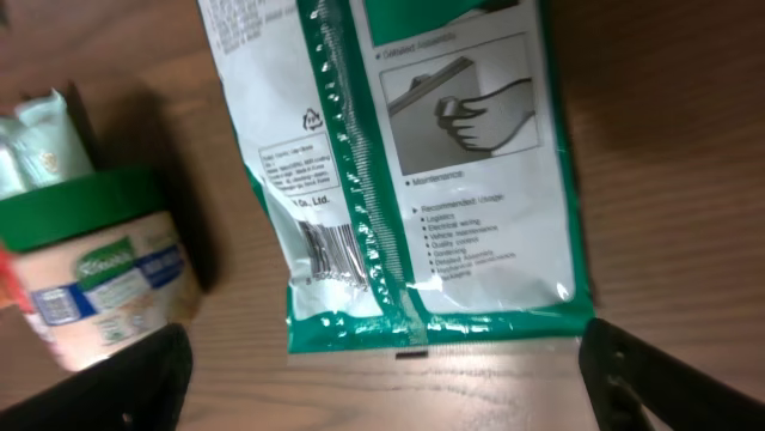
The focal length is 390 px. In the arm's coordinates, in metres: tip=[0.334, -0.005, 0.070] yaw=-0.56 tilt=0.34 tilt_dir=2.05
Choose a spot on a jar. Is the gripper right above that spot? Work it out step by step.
Jar: at (102, 273)
Where the gripper would land: (428, 258)
Offset right in the image ≈ -0.133 m
Offset up in the image ≈ -0.009 m
Image right, in the arm's axes = (cos(yaw), sin(yaw)) = (cos(-0.56), sin(-0.56)) = (0.847, -0.531)
Image up, in the arm's axes = (-sin(yaw), cos(yaw)) = (0.531, 0.847)
Move = offset right × image right + offset up × image up = -0.133 × (0.847, -0.531) + (-0.009) × (0.531, 0.847) = (-0.117, 0.063) m
New position = tip + move = (0.334, -0.005) + (-0.117, 0.063) = (0.217, 0.058) m
Distance to move = √((-0.117)² + 0.063²) = 0.133 m
Lined up (within 0.02 m)? 0.133 ≥ 0.02, so no
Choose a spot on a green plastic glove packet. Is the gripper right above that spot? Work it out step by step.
Green plastic glove packet: at (391, 99)
Where the gripper would land: (428, 258)
Offset right in the image ≈ -0.016 m
Offset up in the image ≈ 0.062 m
Image right, in the arm's axes = (cos(yaw), sin(yaw)) = (cos(-0.56), sin(-0.56)) = (0.847, -0.531)
Image up, in the arm's axes = (-sin(yaw), cos(yaw)) = (0.531, 0.847)
Move = offset right × image right + offset up × image up = -0.016 × (0.847, -0.531) + 0.062 × (0.531, 0.847) = (0.019, 0.061) m
New position = tip + move = (0.334, -0.005) + (0.019, 0.061) = (0.353, 0.056) m
Distance to move = √(0.019² + 0.061²) = 0.064 m
Lined up (within 0.02 m)? 0.064 ≥ 0.02, so no
